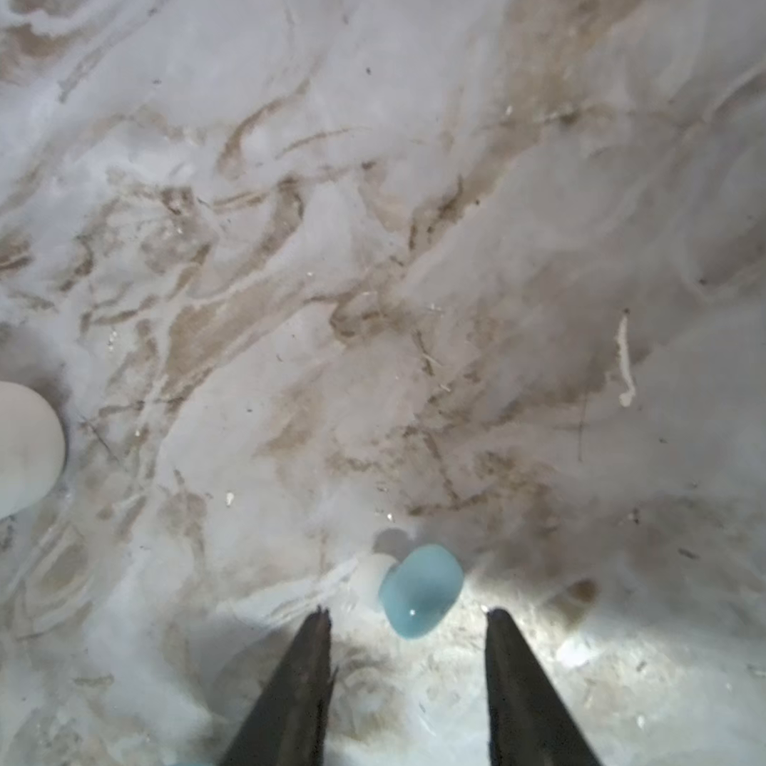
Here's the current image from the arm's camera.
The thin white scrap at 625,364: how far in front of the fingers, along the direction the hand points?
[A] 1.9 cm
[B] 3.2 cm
[B]
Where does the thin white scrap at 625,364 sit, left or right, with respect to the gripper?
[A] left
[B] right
[B]
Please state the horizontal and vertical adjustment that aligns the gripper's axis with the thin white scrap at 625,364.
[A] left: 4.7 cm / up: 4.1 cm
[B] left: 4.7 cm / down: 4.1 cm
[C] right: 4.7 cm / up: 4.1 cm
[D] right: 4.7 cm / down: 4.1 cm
[C]
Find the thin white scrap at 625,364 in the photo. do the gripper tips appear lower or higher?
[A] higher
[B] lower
[B]
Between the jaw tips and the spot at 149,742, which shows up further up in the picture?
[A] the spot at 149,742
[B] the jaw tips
[B]
